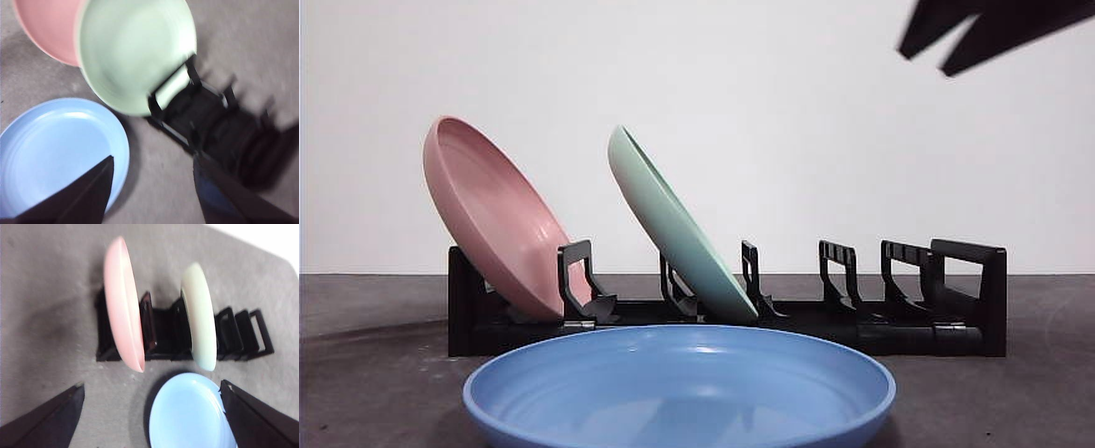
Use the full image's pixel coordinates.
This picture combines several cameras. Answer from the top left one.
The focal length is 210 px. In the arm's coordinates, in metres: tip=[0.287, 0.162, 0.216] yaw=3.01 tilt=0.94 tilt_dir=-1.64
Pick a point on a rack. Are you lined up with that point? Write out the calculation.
Rack: at (219, 126)
Going straight down, the gripper lands at: (165, 208)
Gap right in the picture ≈ 0.086 m
Gap up in the picture ≈ 0.111 m
Picture right, in the arm's axes = (cos(yaw), sin(yaw)) = (cos(3.01), sin(3.01)) = (-0.991, 0.131)
Picture up, in the arm's axes = (-sin(yaw), cos(yaw)) = (-0.131, -0.991)
Move = gap right × picture right + gap up × picture up = 0.086 × (-0.991, 0.131) + 0.111 × (-0.131, -0.991) = (-0.100, -0.099) m
Goal = tip + move = (0.287, 0.162) + (-0.100, -0.099) = (0.187, 0.063) m
Distance to move = √((-0.100)² + (-0.099)²) = 0.141 m
Lined up (within 0.02 m)? 0.141 ≥ 0.02, so no
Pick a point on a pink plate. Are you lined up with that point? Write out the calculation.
Pink plate: at (44, 28)
Going straight down, the gripper lands at: (165, 208)
Gap right in the picture ≈ -0.176 m
Gap up in the picture ≈ 0.241 m
Picture right, in the arm's axes = (cos(yaw), sin(yaw)) = (cos(3.01), sin(3.01)) = (-0.991, 0.131)
Picture up, in the arm's axes = (-sin(yaw), cos(yaw)) = (-0.131, -0.991)
Move = gap right × picture right + gap up × picture up = -0.176 × (-0.991, 0.131) + 0.241 × (-0.131, -0.991) = (0.143, -0.262) m
Goal = tip + move = (0.287, 0.162) + (0.143, -0.262) = (0.430, -0.100) m
Distance to move = √(0.143² + (-0.262)²) = 0.298 m
Lined up (within 0.02 m)? 0.298 ≥ 0.02, so no
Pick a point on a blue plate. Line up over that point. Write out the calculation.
Blue plate: at (61, 149)
Going straight down, the gripper lands at: (165, 208)
Gap right in the picture ≈ -0.153 m
Gap up in the picture ≈ 0.079 m
Picture right, in the arm's axes = (cos(yaw), sin(yaw)) = (cos(3.01), sin(3.01)) = (-0.991, 0.131)
Picture up, in the arm's axes = (-sin(yaw), cos(yaw)) = (-0.131, -0.991)
Move = gap right × picture right + gap up × picture up = -0.153 × (-0.991, 0.131) + 0.079 × (-0.131, -0.991) = (0.141, -0.098) m
Goal = tip + move = (0.287, 0.162) + (0.141, -0.098) = (0.428, 0.064) m
Distance to move = √(0.141² + (-0.098)²) = 0.172 m
Already lined up (within 0.02 m)? 0.172 ≥ 0.02, so no
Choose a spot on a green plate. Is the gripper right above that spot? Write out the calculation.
Green plate: at (136, 51)
Going straight down, the gripper lands at: (165, 208)
Gap right in the picture ≈ -0.036 m
Gap up in the picture ≈ 0.201 m
Picture right, in the arm's axes = (cos(yaw), sin(yaw)) = (cos(3.01), sin(3.01)) = (-0.991, 0.131)
Picture up, in the arm's axes = (-sin(yaw), cos(yaw)) = (-0.131, -0.991)
Move = gap right × picture right + gap up × picture up = -0.036 × (-0.991, 0.131) + 0.201 × (-0.131, -0.991) = (0.009, -0.204) m
Goal = tip + move = (0.287, 0.162) + (0.009, -0.204) = (0.296, -0.042) m
Distance to move = √(0.009² + (-0.204)²) = 0.204 m
Lined up (within 0.02 m)? 0.204 ≥ 0.02, so no
